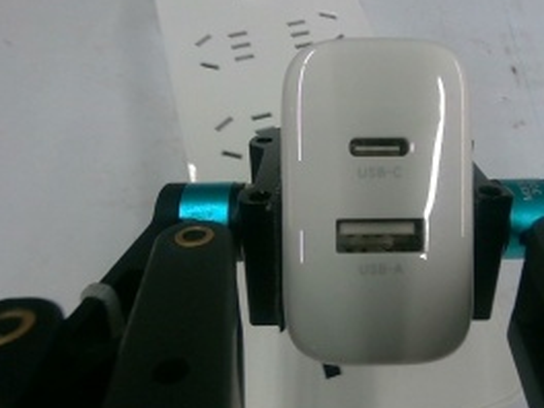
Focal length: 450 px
Compute the depth difference, the surface at <188, 64> minus the surface at <347, 374>.
(1) 0.048 meters
(2) 0.032 meters
(3) 0.072 meters
(4) 0.108 meters
Answer:
1
Compute the depth difference, the surface at <207, 11> minus the surface at <332, 48>.
(1) 0.115 meters
(2) 0.225 meters
Answer:
1
Compute the depth difference, the surface at <132, 153> minus the surface at <406, 186>.
(1) 0.126 meters
(2) 0.083 meters
Answer:
1
Compute the depth difference, the surface at <190, 73> minus the charger at <376, 215>.
(1) 0.071 meters
(2) 0.049 meters
(3) 0.104 meters
(4) 0.152 meters
Answer:
3
